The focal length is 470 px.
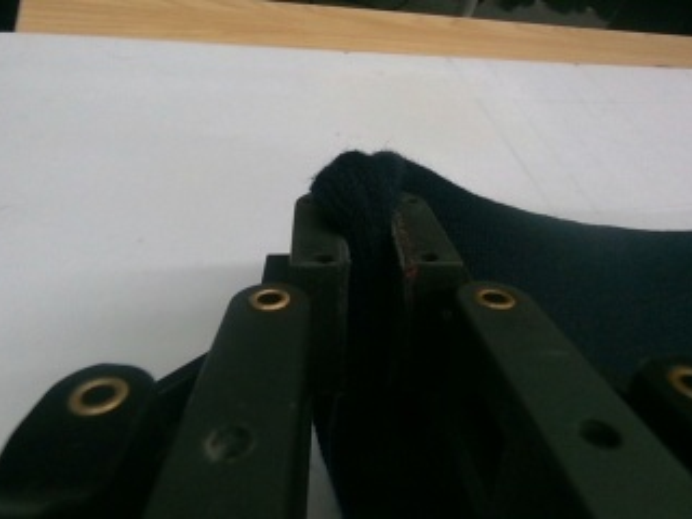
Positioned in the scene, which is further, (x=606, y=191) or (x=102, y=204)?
(x=606, y=191)

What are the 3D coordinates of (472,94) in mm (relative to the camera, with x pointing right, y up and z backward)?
(84, 111, -316)

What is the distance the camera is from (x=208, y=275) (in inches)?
7.26

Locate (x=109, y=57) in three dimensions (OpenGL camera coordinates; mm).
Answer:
(-130, 111, -250)

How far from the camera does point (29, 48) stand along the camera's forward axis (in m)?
0.24

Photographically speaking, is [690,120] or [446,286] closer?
[446,286]

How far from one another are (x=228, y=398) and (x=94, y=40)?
0.909 feet

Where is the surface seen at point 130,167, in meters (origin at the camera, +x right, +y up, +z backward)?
(-0.097, 0.042, -0.207)

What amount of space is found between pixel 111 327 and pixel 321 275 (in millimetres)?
115

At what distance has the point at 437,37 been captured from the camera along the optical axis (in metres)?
0.39

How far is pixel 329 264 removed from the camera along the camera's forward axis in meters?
0.08

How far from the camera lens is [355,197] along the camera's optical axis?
98 mm

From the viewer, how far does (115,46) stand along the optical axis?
0.26 m

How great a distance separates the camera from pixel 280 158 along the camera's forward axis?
9.19 inches

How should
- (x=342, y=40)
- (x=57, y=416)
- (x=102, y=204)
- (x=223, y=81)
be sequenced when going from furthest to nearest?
(x=342, y=40) > (x=223, y=81) > (x=102, y=204) > (x=57, y=416)

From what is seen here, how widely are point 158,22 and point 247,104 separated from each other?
0.395 feet

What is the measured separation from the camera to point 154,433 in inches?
2.32

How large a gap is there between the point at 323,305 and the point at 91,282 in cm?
12.6

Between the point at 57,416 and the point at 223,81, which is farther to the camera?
the point at 223,81

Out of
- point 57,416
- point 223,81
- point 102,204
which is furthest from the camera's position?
point 223,81

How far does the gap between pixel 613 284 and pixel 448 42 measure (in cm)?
25.8

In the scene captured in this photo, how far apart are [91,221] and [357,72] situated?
0.19m

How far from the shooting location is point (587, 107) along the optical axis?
34.2 cm
